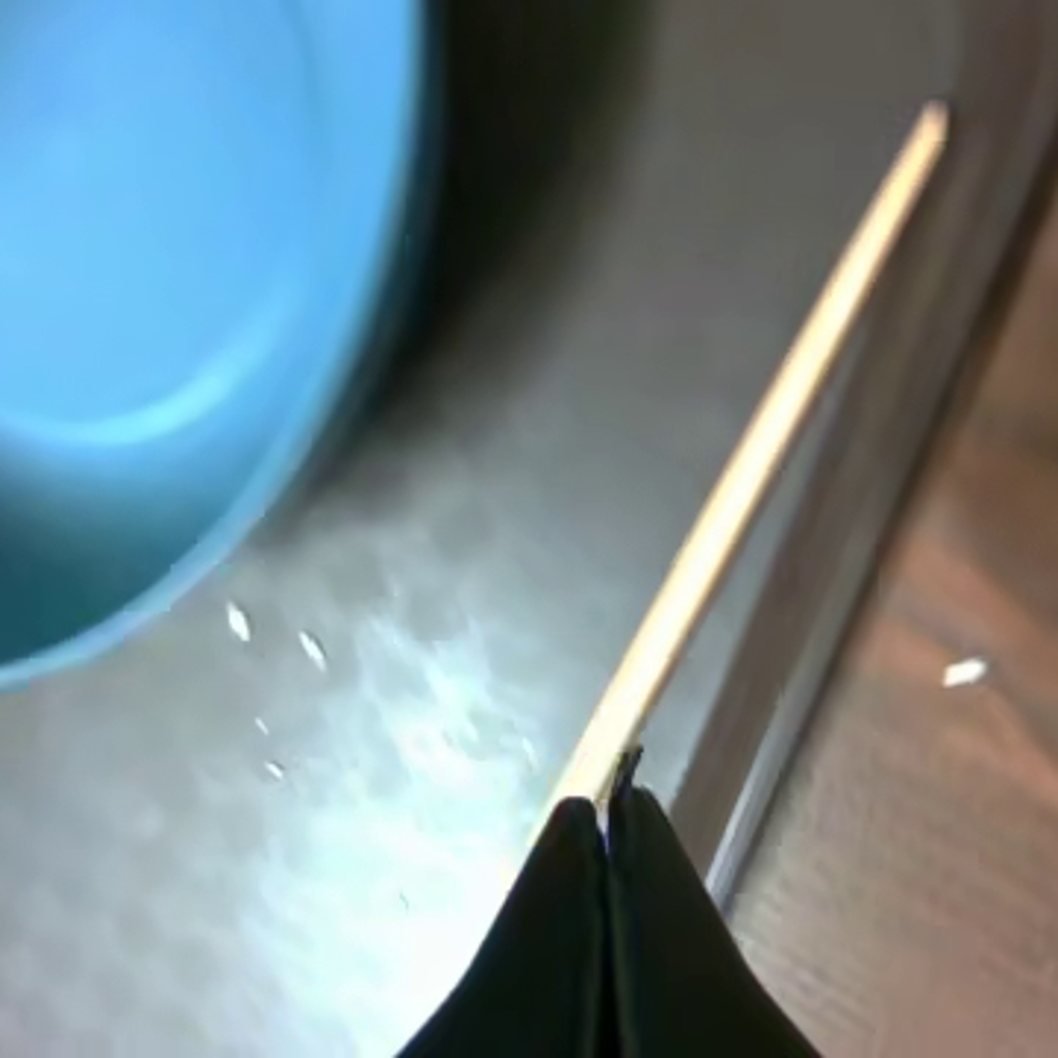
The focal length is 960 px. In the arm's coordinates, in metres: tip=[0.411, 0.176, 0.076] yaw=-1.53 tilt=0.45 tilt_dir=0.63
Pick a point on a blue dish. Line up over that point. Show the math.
Blue dish: at (36, 216)
Spot straight below the gripper: (703, 690)
Error right in the picture ~ -0.141 m
Error up in the picture ~ 0.094 m
Picture right, in the arm's axes = (cos(yaw), sin(yaw)) = (cos(-1.53), sin(-1.53)) = (0.041, -0.999)
Picture up, in the arm's axes = (-sin(yaw), cos(yaw)) = (0.999, 0.041)
Move = error right * picture right + error up * picture up = -0.141 * (0.041, -0.999) + 0.094 * (0.999, 0.041) = (0.088, 0.145) m
Goal = tip + move = (0.411, 0.176) + (0.088, 0.145) = (0.499, 0.321) m
Length of the move = sqrt(0.088**2 + 0.145**2) = 0.170 m
Lined up before the move (within 0.02 m)? 0.170 >= 0.02, so no
